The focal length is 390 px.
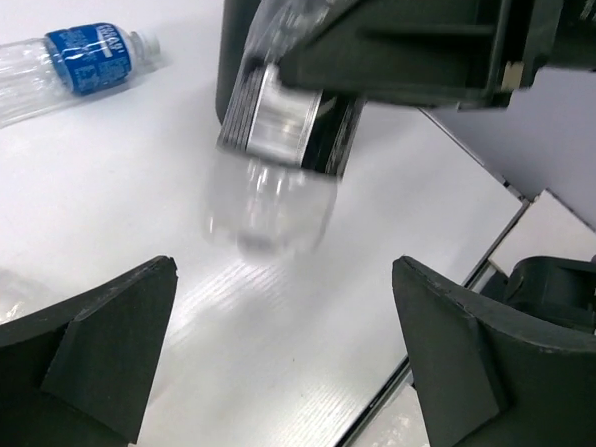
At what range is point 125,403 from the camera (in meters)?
0.109

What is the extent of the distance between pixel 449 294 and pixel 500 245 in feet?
1.563

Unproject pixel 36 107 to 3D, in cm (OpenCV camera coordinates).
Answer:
(-28.5, -12.6, 42.3)

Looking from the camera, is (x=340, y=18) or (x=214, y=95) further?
(x=214, y=95)

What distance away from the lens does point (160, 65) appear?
50.4 cm

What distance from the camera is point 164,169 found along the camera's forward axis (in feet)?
1.417

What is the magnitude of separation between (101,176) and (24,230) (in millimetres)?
87

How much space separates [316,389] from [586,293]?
9.62 inches

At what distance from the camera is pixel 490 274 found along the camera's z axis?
19.52 inches

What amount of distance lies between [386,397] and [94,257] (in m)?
0.311

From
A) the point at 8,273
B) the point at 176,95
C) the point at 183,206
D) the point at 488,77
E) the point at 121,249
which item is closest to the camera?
the point at 488,77

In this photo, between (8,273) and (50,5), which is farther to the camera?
(50,5)

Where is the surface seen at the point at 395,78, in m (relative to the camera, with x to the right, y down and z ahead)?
(0.038, -0.057, 0.153)

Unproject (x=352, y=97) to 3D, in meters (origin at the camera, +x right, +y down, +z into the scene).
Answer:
(0.023, -0.053, 0.163)

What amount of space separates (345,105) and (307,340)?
0.276 m

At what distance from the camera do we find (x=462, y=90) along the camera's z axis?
0.482 ft

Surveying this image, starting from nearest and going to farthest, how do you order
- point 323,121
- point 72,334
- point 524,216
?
point 72,334
point 323,121
point 524,216

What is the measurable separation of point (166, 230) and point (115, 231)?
4.8cm

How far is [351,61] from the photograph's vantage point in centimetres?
15.3

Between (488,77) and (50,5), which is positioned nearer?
(488,77)

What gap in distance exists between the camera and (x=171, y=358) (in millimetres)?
344

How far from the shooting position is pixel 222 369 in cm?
35.1

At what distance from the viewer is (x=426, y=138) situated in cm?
58.6
